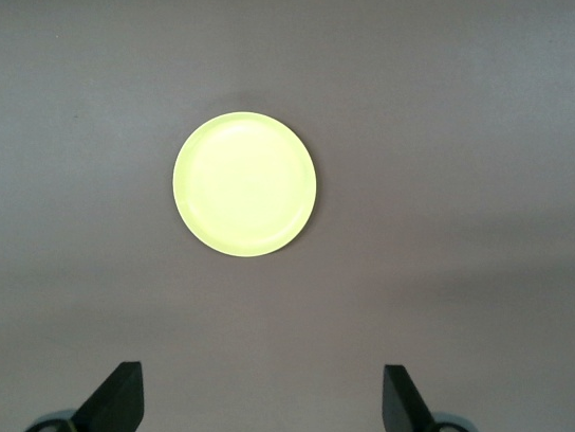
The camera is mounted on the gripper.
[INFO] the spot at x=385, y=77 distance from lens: 51.4 cm
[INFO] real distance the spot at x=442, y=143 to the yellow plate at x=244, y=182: 26.0 cm
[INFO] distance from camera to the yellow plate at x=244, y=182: 54.2 cm
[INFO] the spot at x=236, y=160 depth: 53.9 cm
